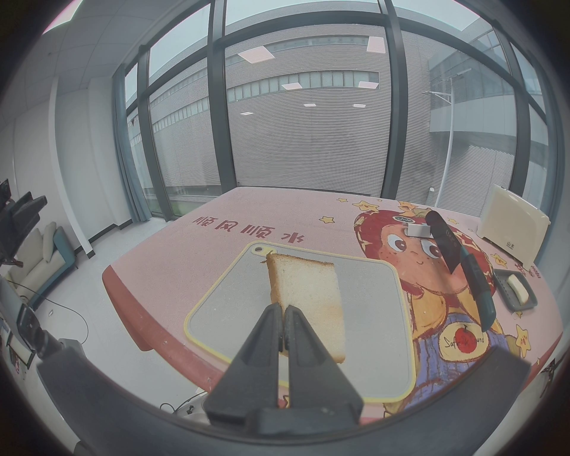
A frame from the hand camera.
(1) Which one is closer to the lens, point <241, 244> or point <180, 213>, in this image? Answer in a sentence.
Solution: Of point <180, 213> and point <241, 244>, the one nearer the lens is point <241, 244>.
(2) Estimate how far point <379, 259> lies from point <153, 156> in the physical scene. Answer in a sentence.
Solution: The segment joining point <153, 156> and point <379, 259> has a length of 2550 millimetres.
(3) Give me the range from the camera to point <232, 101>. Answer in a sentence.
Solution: Point <232, 101> sits 1105 millimetres from the camera.
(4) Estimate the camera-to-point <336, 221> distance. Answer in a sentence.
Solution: Looking through the camera, point <336, 221> is about 365 millimetres away.
